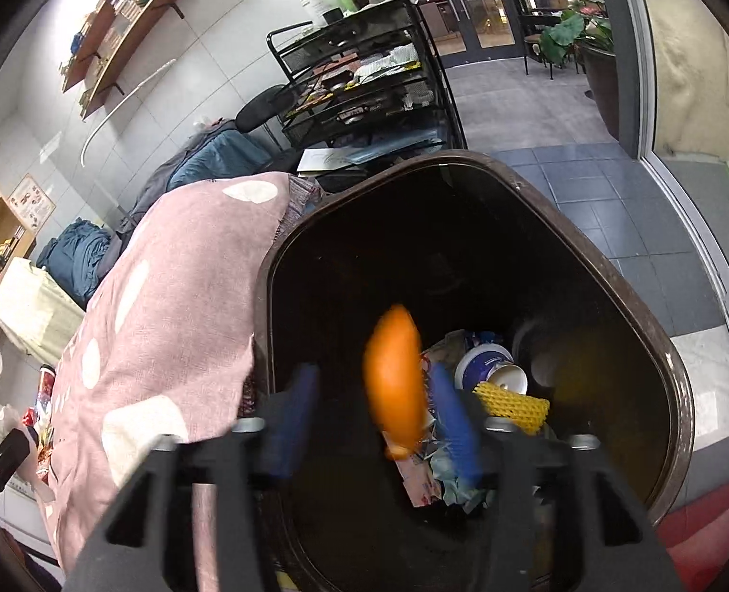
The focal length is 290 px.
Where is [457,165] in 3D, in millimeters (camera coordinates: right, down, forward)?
(75, -106, 214)

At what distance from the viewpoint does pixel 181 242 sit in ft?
0.73

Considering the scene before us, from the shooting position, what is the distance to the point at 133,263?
242 mm

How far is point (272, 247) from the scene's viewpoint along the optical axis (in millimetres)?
242

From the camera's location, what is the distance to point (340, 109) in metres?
0.51

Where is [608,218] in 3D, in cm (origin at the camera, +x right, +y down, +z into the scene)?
(89.1, -28.8, 77.0)

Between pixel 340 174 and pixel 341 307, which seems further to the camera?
pixel 340 174

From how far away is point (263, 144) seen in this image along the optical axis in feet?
3.84

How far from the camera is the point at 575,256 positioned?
4.96 inches

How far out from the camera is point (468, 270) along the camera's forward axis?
0.31 metres

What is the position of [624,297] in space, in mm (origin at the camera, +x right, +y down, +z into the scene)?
(122, 1, 97)

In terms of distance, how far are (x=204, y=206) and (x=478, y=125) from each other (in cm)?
199.3

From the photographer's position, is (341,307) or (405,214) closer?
(405,214)

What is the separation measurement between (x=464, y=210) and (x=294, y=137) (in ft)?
1.54

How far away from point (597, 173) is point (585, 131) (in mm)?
658

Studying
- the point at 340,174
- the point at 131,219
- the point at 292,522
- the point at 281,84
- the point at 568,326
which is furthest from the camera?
the point at 281,84

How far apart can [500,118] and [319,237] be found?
207.2 centimetres

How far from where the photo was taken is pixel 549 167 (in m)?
1.06

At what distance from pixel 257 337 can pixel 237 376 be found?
4.9 centimetres

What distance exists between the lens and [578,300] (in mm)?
138

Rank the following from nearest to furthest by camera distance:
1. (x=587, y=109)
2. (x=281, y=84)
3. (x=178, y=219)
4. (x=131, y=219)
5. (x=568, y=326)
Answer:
(x=568, y=326) → (x=178, y=219) → (x=131, y=219) → (x=281, y=84) → (x=587, y=109)

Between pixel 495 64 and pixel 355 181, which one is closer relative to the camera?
pixel 355 181

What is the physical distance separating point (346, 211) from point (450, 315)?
207mm
